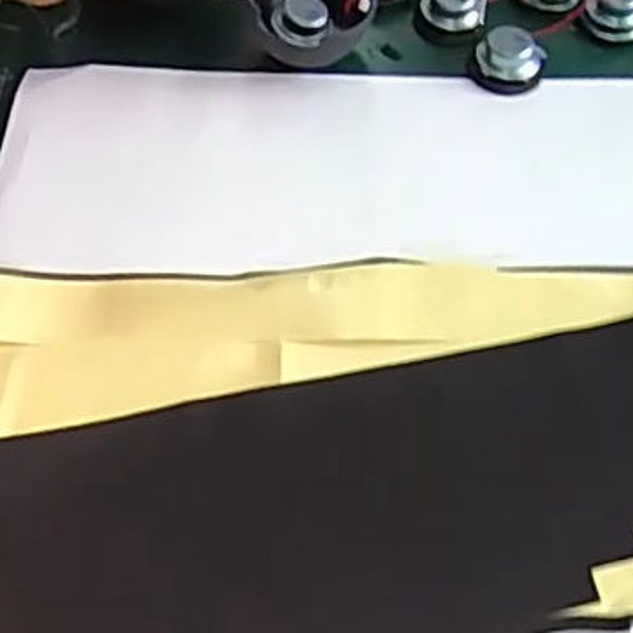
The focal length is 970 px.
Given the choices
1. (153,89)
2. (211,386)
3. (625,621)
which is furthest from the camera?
(153,89)

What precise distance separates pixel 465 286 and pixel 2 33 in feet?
0.87

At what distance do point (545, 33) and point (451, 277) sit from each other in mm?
161

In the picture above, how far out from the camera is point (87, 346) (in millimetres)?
376

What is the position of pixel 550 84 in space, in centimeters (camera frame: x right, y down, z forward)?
(11.3, -11.2, 45.9)

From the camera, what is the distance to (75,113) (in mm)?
450

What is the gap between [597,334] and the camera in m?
0.38

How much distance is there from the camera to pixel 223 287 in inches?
15.35

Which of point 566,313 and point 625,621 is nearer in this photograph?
point 625,621

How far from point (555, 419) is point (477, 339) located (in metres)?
0.04

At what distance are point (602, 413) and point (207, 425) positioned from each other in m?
0.15

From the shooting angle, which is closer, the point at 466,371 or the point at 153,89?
the point at 466,371

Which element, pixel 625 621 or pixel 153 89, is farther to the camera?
pixel 153 89

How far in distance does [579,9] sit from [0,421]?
1.098 feet

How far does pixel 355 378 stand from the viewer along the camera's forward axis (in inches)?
14.46

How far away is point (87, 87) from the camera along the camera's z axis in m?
0.46

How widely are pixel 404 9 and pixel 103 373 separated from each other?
0.821 feet

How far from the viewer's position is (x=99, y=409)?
35.9 cm

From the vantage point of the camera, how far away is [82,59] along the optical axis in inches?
18.31

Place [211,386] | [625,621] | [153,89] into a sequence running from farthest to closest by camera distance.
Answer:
[153,89] > [211,386] > [625,621]

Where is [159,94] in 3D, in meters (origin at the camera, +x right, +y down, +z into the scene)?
(-0.074, -0.104, 0.459)

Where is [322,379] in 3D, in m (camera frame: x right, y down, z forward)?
(0.002, 0.024, 0.367)

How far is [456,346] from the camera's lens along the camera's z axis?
0.38 meters
